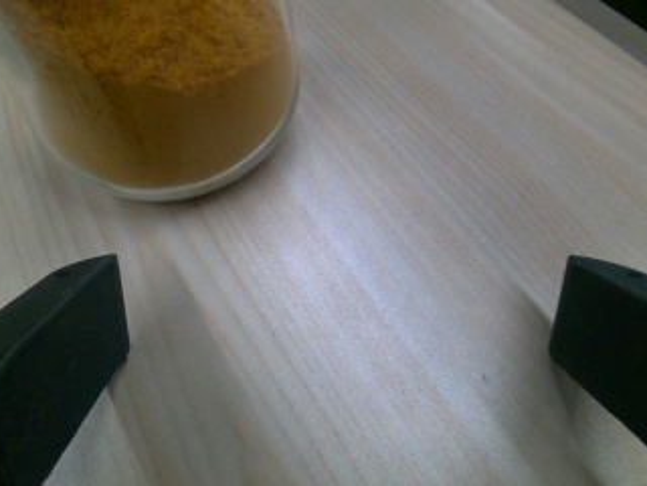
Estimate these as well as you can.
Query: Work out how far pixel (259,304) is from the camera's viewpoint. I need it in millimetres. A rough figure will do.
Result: 101 mm, roughly.
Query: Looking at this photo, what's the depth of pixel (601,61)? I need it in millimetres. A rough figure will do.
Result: The depth is 144 mm.
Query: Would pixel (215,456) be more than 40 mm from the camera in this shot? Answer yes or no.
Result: yes
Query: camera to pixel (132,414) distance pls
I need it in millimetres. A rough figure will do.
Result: The depth is 88 mm.
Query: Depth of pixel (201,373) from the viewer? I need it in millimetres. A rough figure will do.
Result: About 93 mm.
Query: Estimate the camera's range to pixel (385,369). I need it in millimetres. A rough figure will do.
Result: That's 96 mm.
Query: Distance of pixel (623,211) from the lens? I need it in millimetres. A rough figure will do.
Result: 118 mm.
